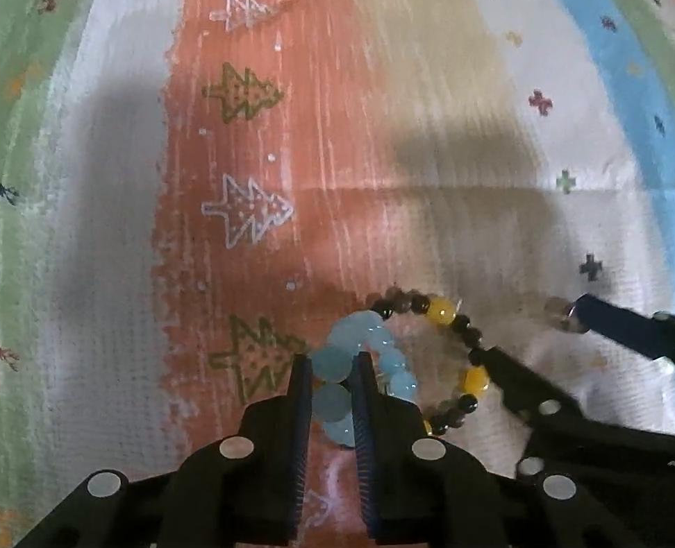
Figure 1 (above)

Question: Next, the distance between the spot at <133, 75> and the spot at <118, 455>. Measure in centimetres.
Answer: Close to 19.4 centimetres.

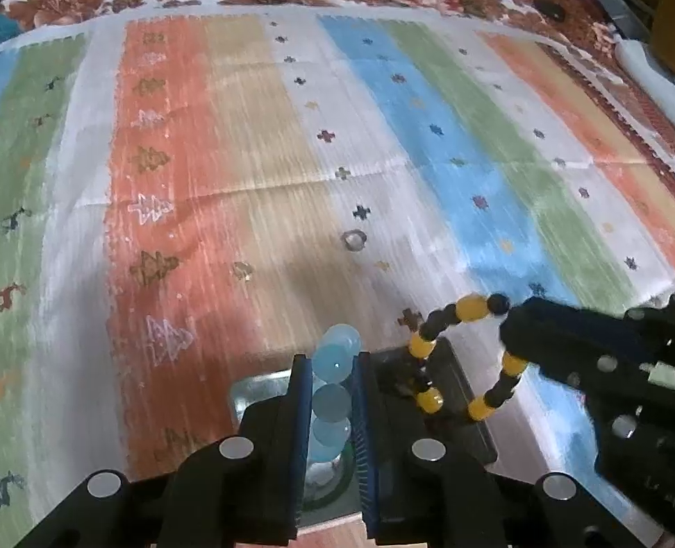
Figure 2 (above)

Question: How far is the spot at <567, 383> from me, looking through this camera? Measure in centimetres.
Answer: The depth is 12.5 centimetres.

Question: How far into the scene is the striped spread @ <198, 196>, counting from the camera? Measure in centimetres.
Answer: About 37.7 centimetres from the camera.

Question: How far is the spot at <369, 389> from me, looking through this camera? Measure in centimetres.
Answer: It's roughly 10.5 centimetres from the lens.

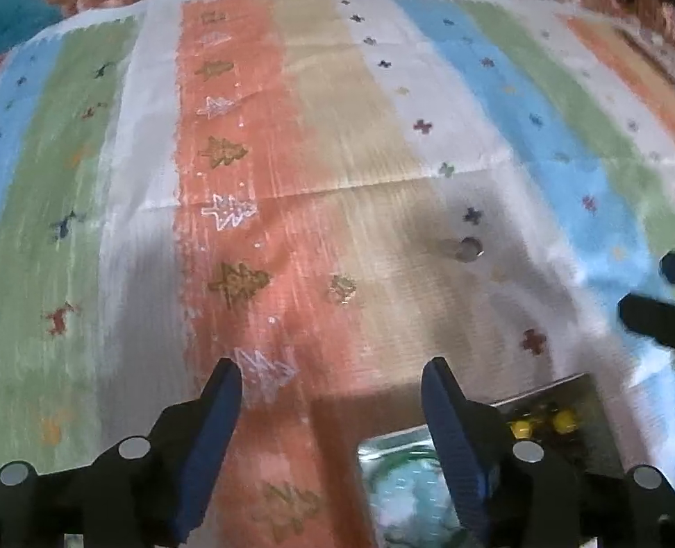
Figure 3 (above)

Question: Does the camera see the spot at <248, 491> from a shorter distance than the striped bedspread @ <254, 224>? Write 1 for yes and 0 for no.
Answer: 1

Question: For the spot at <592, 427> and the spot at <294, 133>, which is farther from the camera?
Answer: The spot at <294, 133> is deeper.

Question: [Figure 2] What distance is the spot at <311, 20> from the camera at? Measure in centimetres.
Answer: About 62.0 centimetres.

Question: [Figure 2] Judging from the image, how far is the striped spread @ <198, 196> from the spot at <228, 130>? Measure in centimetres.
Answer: Close to 10.2 centimetres.

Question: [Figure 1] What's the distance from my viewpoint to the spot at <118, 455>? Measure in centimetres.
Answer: Approximately 15.4 centimetres.

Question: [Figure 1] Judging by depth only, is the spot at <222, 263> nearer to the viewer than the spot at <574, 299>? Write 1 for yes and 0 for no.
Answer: 1

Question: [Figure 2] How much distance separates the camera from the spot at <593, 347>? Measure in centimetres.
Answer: 12.4 centimetres.

